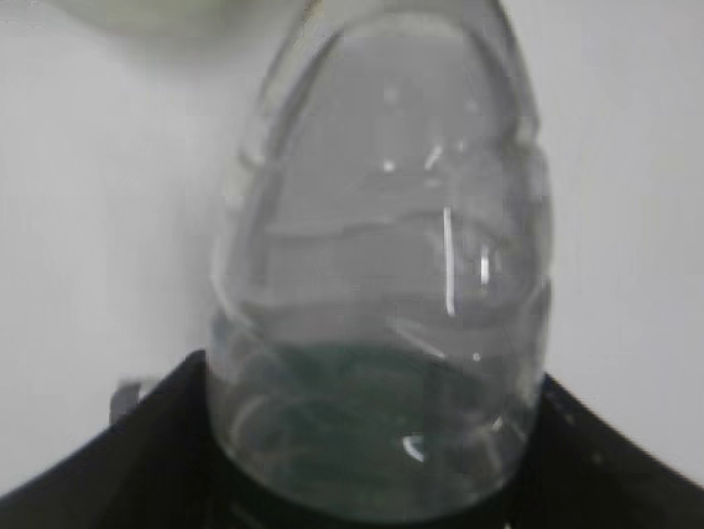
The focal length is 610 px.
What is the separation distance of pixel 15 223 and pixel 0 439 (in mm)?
83

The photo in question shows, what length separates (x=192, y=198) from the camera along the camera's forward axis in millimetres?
232

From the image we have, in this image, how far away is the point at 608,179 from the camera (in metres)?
0.264

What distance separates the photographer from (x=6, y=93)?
0.700ft

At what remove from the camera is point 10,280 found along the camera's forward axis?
226 mm

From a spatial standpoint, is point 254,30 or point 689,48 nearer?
point 254,30

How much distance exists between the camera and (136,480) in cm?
7.7

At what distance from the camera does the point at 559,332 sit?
10.73 inches

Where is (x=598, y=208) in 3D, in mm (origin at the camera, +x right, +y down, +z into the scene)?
(107, -24, 266)

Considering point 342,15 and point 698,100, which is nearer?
point 342,15

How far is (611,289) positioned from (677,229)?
0.040 m

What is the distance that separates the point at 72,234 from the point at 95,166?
0.027 metres

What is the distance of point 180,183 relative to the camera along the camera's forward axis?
230 mm

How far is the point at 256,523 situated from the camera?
0.287 feet

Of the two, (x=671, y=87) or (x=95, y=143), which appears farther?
(x=671, y=87)

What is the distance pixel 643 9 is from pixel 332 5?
13.1 centimetres

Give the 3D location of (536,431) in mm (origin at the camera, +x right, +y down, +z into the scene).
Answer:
(28, 26, 96)

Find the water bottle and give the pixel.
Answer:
[381,269]
